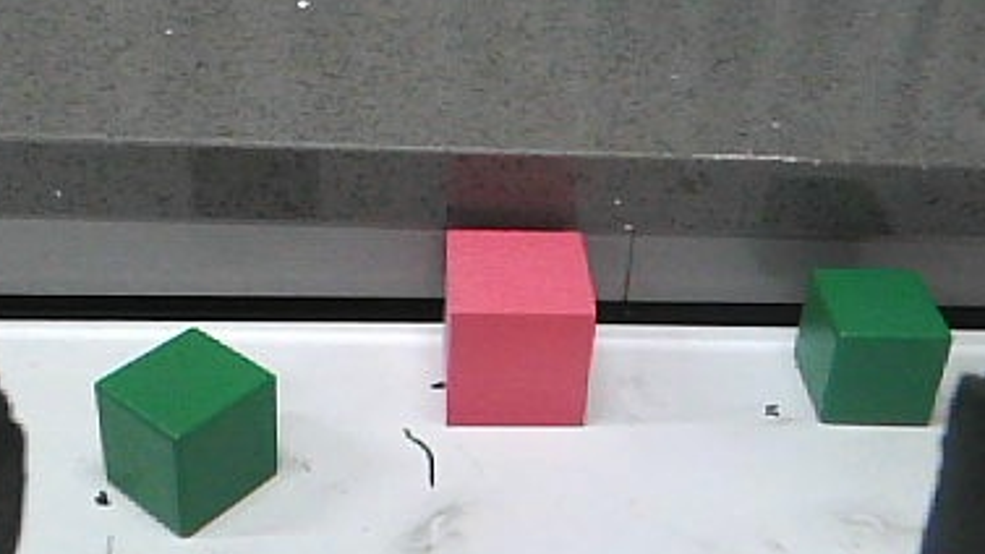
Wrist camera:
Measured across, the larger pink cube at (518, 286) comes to 5.8 cm.
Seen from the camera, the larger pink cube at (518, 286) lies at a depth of 52.3 cm.
